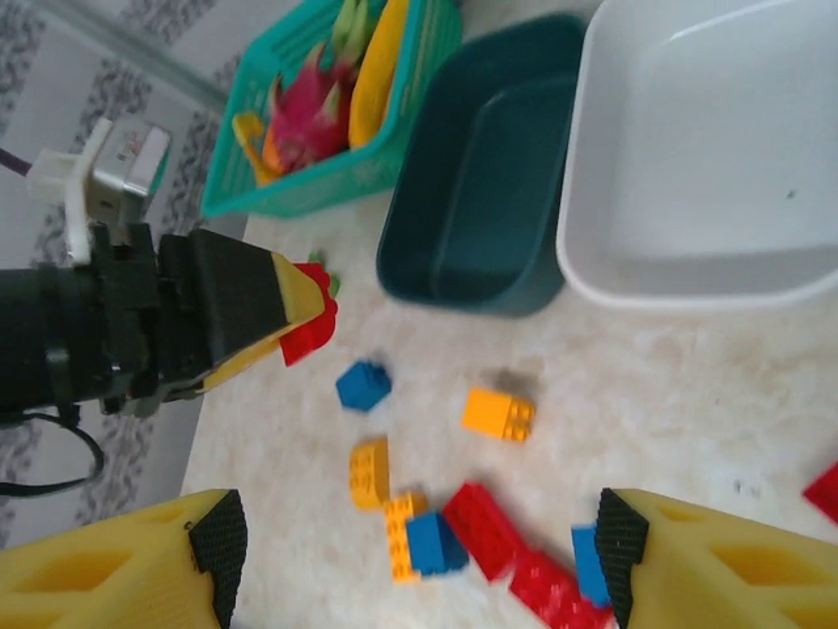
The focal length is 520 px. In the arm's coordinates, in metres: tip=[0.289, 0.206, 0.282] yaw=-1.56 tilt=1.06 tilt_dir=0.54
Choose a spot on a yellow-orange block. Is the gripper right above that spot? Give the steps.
Yellow-orange block: at (502, 416)
Spot straight below the gripper: (748, 528)
Error right in the image: about -0.132 m
Error up in the image: about 0.076 m
Image right, in the arm's axes = (cos(yaw), sin(yaw)) = (cos(-1.56), sin(-1.56)) = (0.011, -1.000)
Image up, in the arm's axes = (-sin(yaw), cos(yaw)) = (1.000, 0.011)
Move = error right * image right + error up * image up = -0.132 * (0.011, -1.000) + 0.076 * (1.000, 0.011) = (0.075, 0.133) m
Target = tip + move = (0.289, 0.206) + (0.075, 0.133) = (0.364, 0.339) m
Length of the move = sqrt(0.075^2 + 0.133^2) = 0.153 m
Lined up (within 0.02 m)? 0.153 >= 0.02, so no
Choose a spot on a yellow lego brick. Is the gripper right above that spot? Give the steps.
Yellow lego brick: at (368, 461)
Spot straight below the gripper: (748, 528)
Error right in the image: about -0.280 m
Error up in the image: about 0.060 m
Image right, in the arm's axes = (cos(yaw), sin(yaw)) = (cos(-1.56), sin(-1.56)) = (0.011, -1.000)
Image up, in the arm's axes = (-sin(yaw), cos(yaw)) = (1.000, 0.011)
Move = error right * image right + error up * image up = -0.280 * (0.011, -1.000) + 0.060 * (1.000, 0.011) = (0.057, 0.281) m
Target = tip + move = (0.289, 0.206) + (0.057, 0.281) = (0.346, 0.487) m
Length of the move = sqrt(0.057^2 + 0.281^2) = 0.287 m
Lined up (within 0.02 m)? 0.287 >= 0.02, so no
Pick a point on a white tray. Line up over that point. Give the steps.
White tray: at (699, 197)
Spot straight below the gripper: (748, 528)
Error right in the image: about 0.019 m (measured in the arm's xy plane; from this camera angle, the point appears left of the landing spot)
Error up in the image: about 0.206 m
Image right, in the arm's axes = (cos(yaw), sin(yaw)) = (cos(-1.56), sin(-1.56)) = (0.011, -1.000)
Image up, in the arm's axes = (-sin(yaw), cos(yaw)) = (1.000, 0.011)
Move = error right * image right + error up * image up = 0.019 * (0.011, -1.000) + 0.206 * (1.000, 0.011) = (0.206, -0.017) m
Target = tip + move = (0.289, 0.206) + (0.206, -0.017) = (0.495, 0.189) m
Length of the move = sqrt(0.206^2 + (-0.017)^2) = 0.207 m
Lined up already (within 0.02 m)? 0.207 >= 0.02, so no
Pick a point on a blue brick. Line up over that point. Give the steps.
Blue brick: at (364, 385)
Spot straight below the gripper: (748, 528)
Error right in the image: about -0.276 m
Error up in the image: about 0.126 m
Image right, in the arm's axes = (cos(yaw), sin(yaw)) = (cos(-1.56), sin(-1.56)) = (0.011, -1.000)
Image up, in the arm's axes = (-sin(yaw), cos(yaw)) = (1.000, 0.011)
Move = error right * image right + error up * image up = -0.276 * (0.011, -1.000) + 0.126 * (1.000, 0.011) = (0.123, 0.277) m
Target = tip + move = (0.289, 0.206) + (0.123, 0.277) = (0.412, 0.483) m
Length of the move = sqrt(0.123^2 + 0.277^2) = 0.303 m
Lined up already (within 0.02 m)? 0.303 >= 0.02, so no
